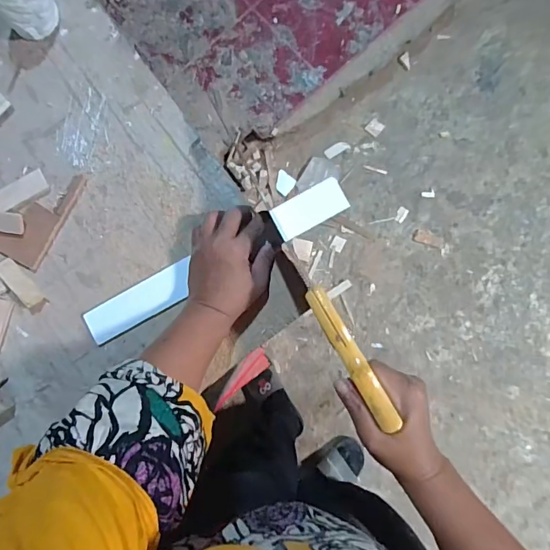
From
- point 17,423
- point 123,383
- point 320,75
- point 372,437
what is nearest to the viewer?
point 123,383

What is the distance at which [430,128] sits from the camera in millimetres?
1216

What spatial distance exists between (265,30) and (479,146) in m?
0.654

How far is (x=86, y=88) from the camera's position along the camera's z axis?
0.526 metres

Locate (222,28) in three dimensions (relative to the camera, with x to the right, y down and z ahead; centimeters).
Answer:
(-14.8, -66.4, 113.2)

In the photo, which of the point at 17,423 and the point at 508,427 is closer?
the point at 17,423

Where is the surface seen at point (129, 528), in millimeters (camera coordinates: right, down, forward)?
(-90, 154, 255)

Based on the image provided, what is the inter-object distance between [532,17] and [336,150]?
2.050 feet

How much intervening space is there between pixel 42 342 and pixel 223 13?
1025 millimetres

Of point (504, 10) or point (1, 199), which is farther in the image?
point (504, 10)

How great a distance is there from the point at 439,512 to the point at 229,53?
1124 millimetres

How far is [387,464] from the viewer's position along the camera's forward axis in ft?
1.284

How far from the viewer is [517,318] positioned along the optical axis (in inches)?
46.44

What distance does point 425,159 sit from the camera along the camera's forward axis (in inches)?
47.24

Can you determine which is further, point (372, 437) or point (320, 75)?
point (320, 75)

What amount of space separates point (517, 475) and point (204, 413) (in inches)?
42.62

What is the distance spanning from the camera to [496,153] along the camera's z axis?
1213 millimetres

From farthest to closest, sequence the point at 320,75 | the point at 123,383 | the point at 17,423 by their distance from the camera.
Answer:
the point at 320,75 → the point at 17,423 → the point at 123,383

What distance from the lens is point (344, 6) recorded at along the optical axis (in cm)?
112.8

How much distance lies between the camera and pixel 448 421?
1.165 metres

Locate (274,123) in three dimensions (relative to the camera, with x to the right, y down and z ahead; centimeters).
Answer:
(-0.8, -40.0, 112.8)

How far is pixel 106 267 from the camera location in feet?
1.668

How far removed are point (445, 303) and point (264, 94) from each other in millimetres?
729
